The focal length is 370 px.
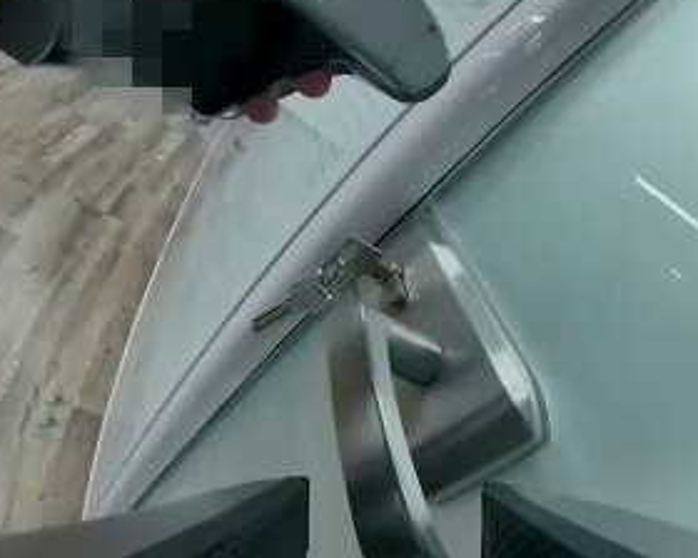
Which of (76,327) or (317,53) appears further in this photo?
(76,327)

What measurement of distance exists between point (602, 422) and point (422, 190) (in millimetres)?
165

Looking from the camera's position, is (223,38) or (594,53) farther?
(594,53)

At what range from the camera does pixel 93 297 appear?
132.5cm

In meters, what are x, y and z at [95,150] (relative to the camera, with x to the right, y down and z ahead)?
(-1.380, -0.702, 1.853)

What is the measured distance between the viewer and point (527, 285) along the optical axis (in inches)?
6.36

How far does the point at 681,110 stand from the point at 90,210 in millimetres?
2001

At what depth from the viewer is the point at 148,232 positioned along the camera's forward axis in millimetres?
1726

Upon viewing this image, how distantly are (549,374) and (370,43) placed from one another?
5.56 inches

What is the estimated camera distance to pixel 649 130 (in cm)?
13.8

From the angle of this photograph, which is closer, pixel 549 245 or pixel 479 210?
pixel 549 245

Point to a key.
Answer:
[355,280]

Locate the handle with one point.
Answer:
(382,459)

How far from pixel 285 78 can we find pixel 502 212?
12.8 centimetres

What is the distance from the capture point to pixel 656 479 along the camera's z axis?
0.08 metres

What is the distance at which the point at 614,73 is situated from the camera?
0.17m

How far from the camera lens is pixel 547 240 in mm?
163

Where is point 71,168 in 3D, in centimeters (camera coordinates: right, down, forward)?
(-138.6, -55.9, 166.8)

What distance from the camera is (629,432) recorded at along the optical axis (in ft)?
0.32
